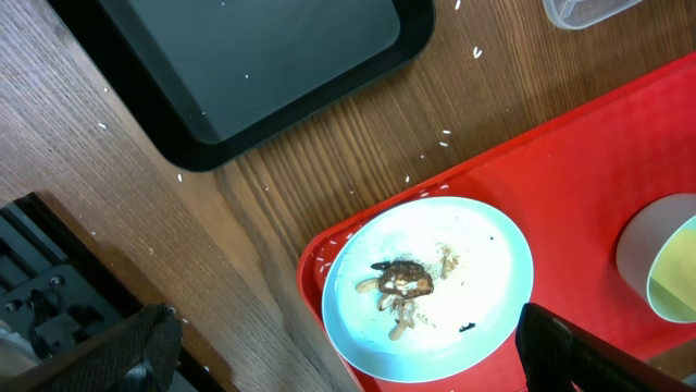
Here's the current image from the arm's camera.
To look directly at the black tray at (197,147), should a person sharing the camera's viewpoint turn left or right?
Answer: left
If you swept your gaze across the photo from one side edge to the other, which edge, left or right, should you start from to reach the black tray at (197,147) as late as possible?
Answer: right
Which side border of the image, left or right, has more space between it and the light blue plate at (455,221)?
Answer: left
